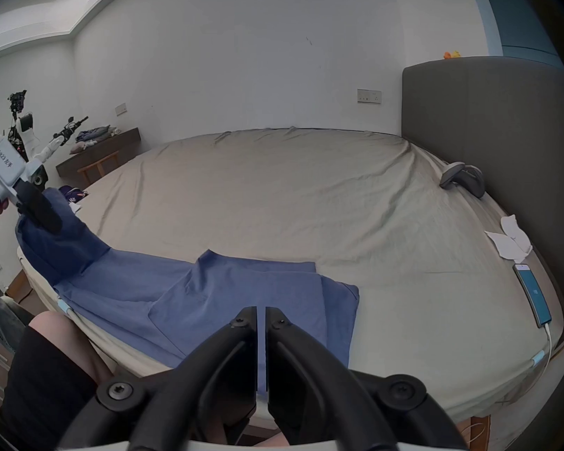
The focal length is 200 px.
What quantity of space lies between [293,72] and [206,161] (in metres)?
0.893

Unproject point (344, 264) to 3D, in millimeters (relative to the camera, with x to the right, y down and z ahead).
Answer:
(94, 58, 285)

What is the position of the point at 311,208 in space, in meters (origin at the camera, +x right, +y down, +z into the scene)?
(0.063, -0.036, 0.418)

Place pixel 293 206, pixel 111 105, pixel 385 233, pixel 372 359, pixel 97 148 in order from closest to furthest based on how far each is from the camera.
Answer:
pixel 372 359 < pixel 385 233 < pixel 293 206 < pixel 97 148 < pixel 111 105

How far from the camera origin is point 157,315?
20.7cm

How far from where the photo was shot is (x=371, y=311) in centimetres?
22.0

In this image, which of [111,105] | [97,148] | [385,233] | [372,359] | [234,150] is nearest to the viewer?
[372,359]

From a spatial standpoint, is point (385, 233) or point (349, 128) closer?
point (385, 233)

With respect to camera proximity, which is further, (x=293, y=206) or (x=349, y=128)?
(x=349, y=128)

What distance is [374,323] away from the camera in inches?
8.11

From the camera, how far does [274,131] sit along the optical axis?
1227 millimetres

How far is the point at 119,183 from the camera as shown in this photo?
2.361 feet

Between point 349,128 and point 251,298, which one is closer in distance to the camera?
point 251,298

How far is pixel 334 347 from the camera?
18.4 centimetres

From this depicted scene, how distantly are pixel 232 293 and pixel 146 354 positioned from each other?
138 millimetres

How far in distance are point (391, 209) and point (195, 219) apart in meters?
0.432

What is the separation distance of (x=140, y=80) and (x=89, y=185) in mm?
1051

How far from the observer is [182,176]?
0.657 metres

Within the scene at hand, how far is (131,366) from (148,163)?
1101mm

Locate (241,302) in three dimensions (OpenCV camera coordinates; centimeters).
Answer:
(-4.6, 9.1, 21.7)

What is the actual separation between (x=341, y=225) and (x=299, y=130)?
107.0cm

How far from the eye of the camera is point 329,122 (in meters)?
1.236

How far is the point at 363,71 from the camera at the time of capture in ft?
3.229
